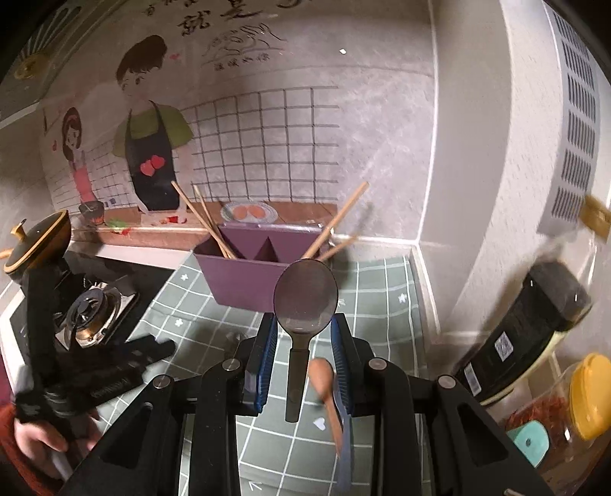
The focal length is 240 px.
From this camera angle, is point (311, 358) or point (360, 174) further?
point (360, 174)

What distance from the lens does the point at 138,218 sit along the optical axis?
19.63 inches

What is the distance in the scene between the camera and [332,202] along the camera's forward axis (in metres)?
0.383

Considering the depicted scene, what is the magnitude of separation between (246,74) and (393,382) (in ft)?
1.329

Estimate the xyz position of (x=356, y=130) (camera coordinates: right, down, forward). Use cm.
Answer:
(7.6, -18.9, 30.3)

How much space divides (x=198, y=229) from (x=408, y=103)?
0.465 meters

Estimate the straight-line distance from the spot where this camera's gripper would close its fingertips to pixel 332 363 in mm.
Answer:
181

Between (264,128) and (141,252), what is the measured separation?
46.2 centimetres

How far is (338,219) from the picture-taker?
321 millimetres

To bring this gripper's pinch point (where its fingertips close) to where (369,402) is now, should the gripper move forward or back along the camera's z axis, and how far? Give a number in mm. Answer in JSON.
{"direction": "back", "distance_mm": 64}

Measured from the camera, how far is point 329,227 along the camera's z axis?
321 mm

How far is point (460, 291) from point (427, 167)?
0.207 meters

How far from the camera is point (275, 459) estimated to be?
17.9cm

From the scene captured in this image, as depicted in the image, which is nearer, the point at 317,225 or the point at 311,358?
the point at 311,358

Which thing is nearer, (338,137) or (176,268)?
(338,137)

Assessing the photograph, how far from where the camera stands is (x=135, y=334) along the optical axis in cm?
30.4

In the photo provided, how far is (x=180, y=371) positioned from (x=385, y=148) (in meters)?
0.438

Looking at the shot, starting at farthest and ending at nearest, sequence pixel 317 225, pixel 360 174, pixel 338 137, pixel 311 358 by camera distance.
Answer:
pixel 317 225, pixel 360 174, pixel 338 137, pixel 311 358

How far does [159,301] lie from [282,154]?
1.105 feet

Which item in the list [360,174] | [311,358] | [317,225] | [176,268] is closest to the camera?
[311,358]

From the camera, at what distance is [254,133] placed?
33.4 centimetres

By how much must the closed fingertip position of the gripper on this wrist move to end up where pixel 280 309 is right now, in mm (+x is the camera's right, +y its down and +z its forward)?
(-13, -11, -11)

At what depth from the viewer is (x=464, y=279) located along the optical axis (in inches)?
7.85

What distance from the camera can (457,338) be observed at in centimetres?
22.9

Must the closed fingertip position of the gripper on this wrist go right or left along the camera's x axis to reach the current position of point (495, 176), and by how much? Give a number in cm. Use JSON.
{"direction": "right", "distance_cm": 15.6}

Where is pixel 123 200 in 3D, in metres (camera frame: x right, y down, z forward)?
(-0.482, -0.157, 0.474)

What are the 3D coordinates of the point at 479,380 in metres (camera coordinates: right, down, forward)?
(0.180, 0.126, 0.168)
